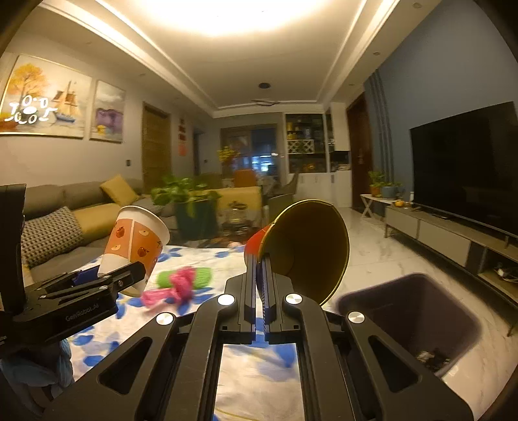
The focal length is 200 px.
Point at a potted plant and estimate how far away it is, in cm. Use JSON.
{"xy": [195, 203], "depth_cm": 67.9}
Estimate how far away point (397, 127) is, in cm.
202.7
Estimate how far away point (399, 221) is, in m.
1.700
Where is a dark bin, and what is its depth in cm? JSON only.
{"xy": [411, 307], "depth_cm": 30.0}
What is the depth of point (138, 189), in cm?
228.4
